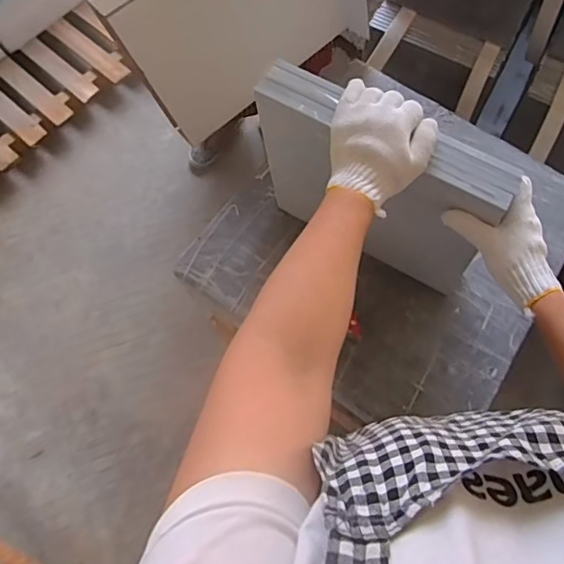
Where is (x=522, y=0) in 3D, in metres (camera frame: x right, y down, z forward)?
(0.496, -0.578, 0.939)

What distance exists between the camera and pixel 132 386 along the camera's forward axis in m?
1.444

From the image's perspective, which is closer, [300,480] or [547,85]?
[300,480]

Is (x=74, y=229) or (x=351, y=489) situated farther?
(x=74, y=229)

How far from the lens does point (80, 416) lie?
1436mm

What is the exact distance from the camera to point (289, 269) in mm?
417

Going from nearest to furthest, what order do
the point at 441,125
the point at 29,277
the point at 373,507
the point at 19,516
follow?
the point at 373,507 < the point at 441,125 < the point at 19,516 < the point at 29,277

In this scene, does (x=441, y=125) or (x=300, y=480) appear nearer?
(x=300, y=480)

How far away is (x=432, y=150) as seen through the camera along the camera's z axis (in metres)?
0.505

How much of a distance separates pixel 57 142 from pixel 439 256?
1.309m

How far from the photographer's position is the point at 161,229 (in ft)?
5.033

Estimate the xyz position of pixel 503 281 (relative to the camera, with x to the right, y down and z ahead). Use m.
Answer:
(0.235, -0.002, 0.535)

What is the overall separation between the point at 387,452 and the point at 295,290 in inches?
5.64

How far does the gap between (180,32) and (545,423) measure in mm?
771

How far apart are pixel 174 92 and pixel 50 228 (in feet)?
2.992

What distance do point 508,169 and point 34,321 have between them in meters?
1.340

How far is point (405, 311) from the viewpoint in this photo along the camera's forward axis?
2.604 ft

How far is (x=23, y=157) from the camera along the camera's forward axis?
161.3cm

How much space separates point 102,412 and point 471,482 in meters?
1.280

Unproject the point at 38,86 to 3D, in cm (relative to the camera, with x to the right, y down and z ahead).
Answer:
(-73.6, -61.2, 164.9)

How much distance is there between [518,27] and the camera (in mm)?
994

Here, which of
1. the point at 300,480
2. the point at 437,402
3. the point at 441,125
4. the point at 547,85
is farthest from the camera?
the point at 547,85

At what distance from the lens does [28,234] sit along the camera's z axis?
161.7 centimetres
